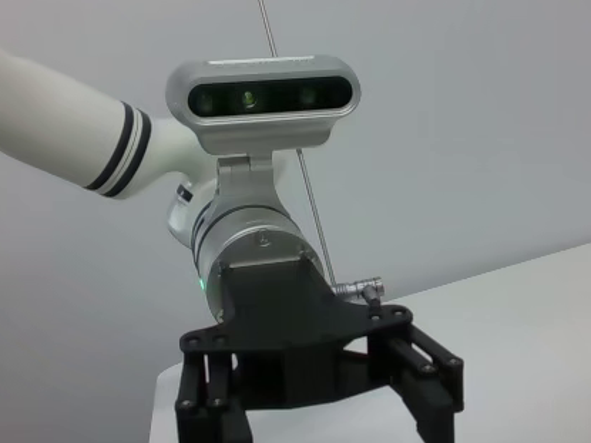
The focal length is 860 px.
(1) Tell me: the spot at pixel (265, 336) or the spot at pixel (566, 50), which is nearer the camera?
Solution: The spot at pixel (265, 336).
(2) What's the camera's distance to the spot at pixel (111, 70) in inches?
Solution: 34.4 inches.
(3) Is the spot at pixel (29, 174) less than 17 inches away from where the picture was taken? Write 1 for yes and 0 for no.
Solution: 0
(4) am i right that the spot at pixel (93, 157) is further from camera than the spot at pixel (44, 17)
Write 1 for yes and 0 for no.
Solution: 0
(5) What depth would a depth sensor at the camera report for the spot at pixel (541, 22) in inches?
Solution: 35.6 inches.
